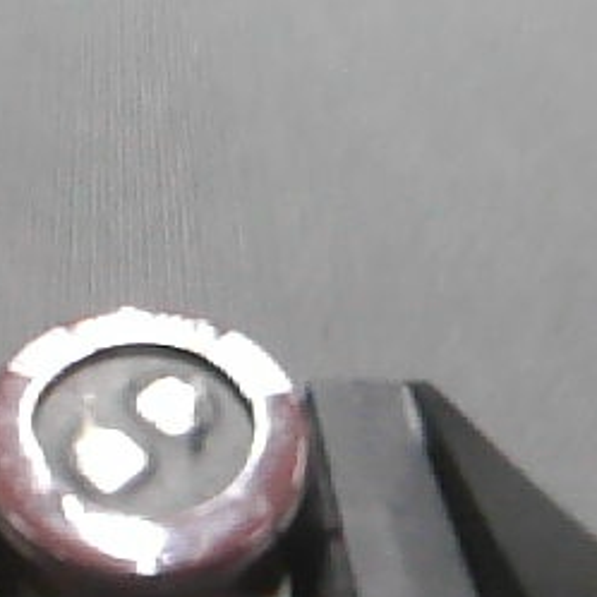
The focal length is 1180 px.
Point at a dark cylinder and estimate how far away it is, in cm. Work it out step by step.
Position in the image: (140, 437)
Edge pixels: (1, 534), (281, 534)
Apparent size = 281 − 1 = 280 px
Real size ≈ 2.2 cm
Depth = focal length × real size ÷ apparent size = 1180 × 2.2 ÷ 280 = 9.3 cm
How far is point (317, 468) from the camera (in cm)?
9.8
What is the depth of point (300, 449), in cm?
9.8
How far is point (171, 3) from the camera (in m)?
0.448
